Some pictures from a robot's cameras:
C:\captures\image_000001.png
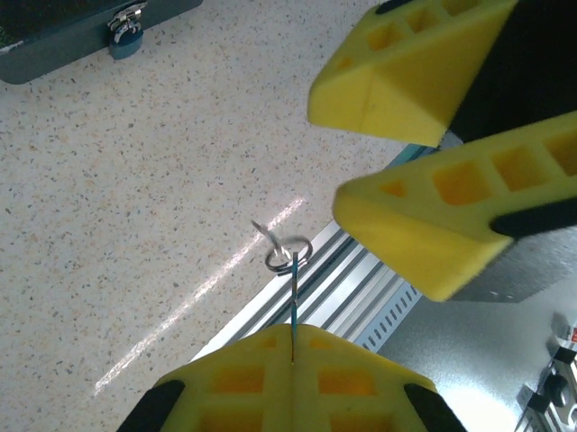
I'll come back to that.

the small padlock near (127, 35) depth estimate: 0.244 meters
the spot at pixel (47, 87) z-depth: 0.248 meters
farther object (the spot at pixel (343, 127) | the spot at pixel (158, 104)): The spot at pixel (158, 104)
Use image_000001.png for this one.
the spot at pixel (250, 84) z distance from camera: 0.323 meters
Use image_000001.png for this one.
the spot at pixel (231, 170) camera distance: 0.320 meters
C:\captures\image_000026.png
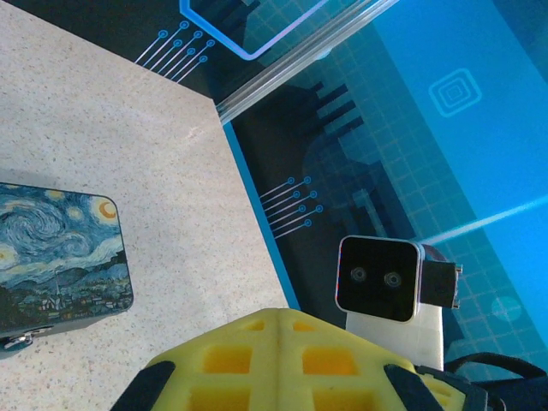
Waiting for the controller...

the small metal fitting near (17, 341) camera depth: 0.277 meters
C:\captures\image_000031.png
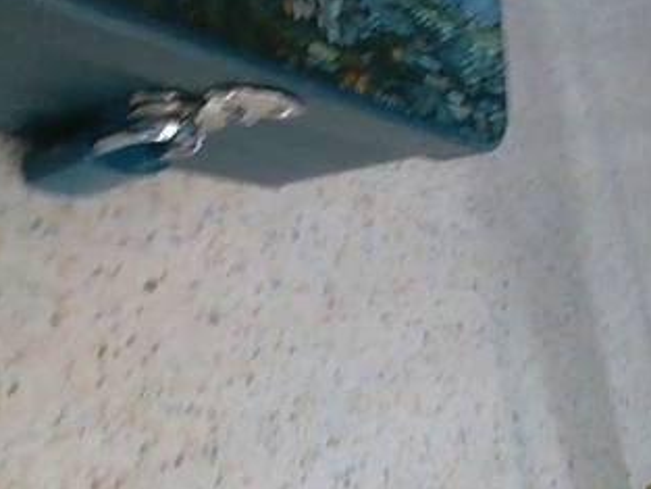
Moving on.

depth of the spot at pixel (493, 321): 0.358 meters
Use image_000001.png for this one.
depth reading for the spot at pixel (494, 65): 0.110 meters
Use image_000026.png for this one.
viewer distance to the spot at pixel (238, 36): 0.689 meters
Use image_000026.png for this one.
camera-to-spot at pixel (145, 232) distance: 0.492 meters
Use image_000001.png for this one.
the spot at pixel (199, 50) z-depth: 0.298 meters
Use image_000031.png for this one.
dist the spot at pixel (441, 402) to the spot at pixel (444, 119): 0.157 meters
